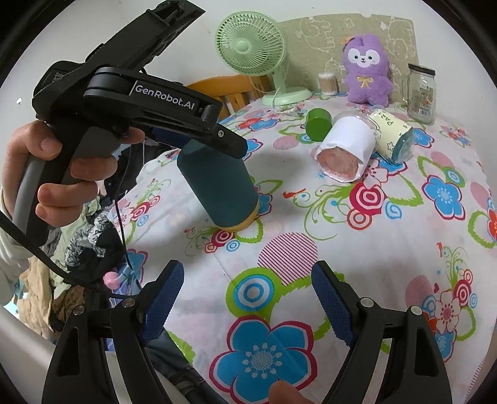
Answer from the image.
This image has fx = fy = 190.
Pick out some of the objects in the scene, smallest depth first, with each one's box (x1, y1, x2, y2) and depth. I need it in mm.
1. green cylindrical container: [177, 140, 259, 232], 182 mm
2. white paper-wrapped jar: [315, 111, 376, 182], 198 mm
3. green cylindrical container: [305, 108, 332, 142], 286 mm
4. cotton swab container: [318, 72, 338, 96], 458 mm
5. wooden chair: [187, 75, 272, 120], 744 mm

